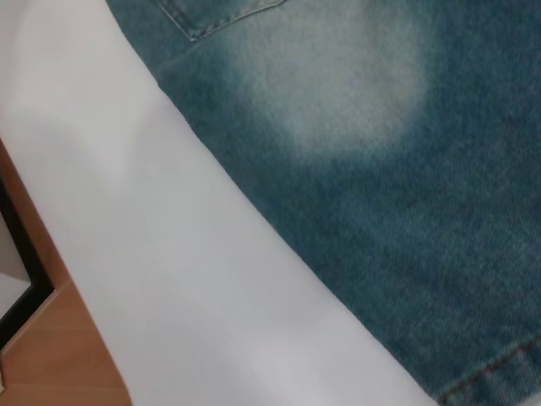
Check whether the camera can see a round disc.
No.
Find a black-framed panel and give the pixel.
x=13, y=259
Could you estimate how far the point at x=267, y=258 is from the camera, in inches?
The camera is separated from the point at x=267, y=258 by 10.1 inches.
